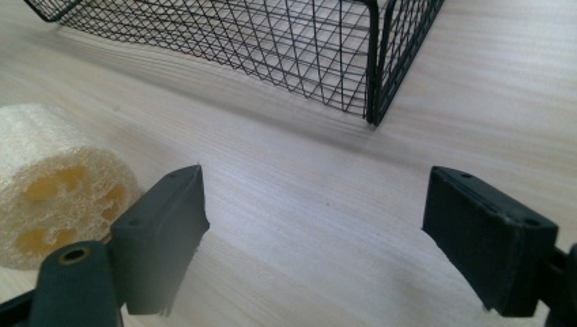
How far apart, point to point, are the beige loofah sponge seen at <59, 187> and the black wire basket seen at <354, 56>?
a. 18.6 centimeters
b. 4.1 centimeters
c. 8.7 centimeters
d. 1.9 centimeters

a

